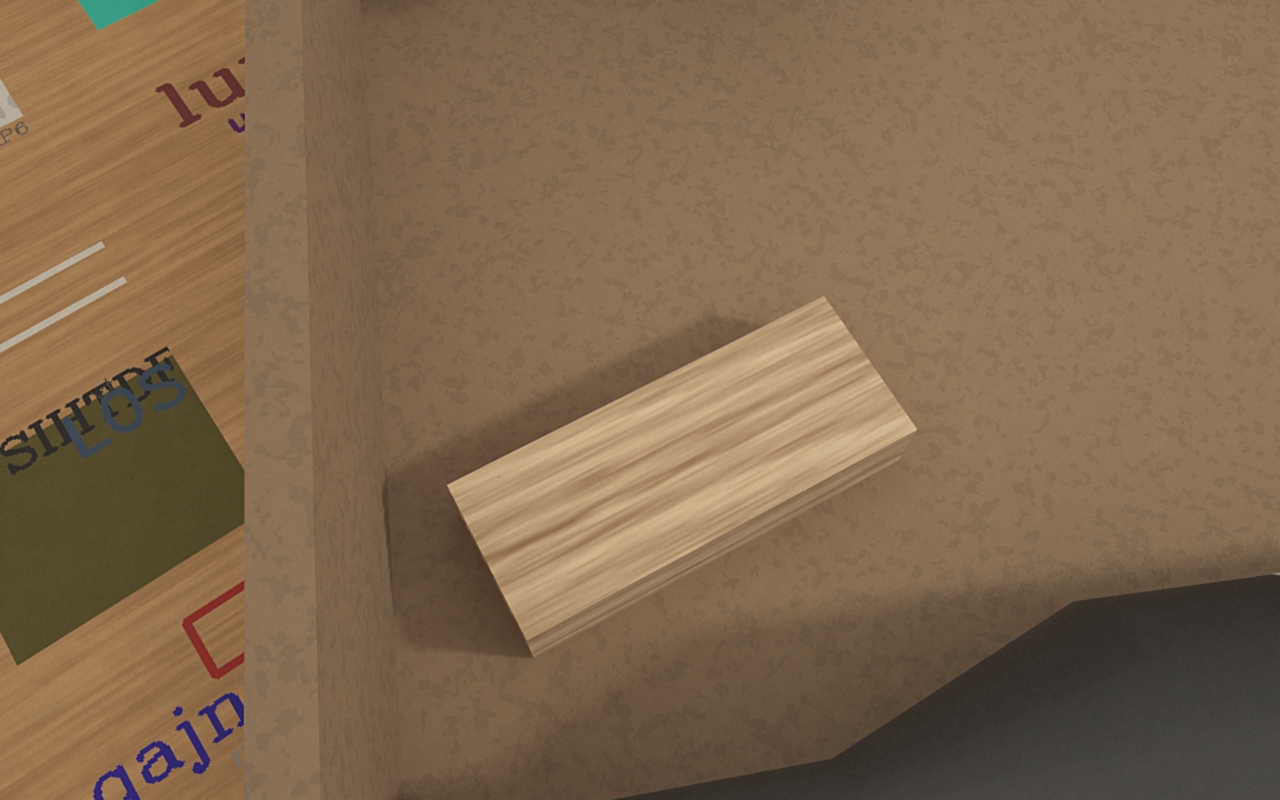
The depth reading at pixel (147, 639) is 25.8 cm.
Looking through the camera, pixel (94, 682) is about 25.4 cm away.
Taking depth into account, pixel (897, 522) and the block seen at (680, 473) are 5.5 cm apart.
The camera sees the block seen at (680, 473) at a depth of 25.1 cm.
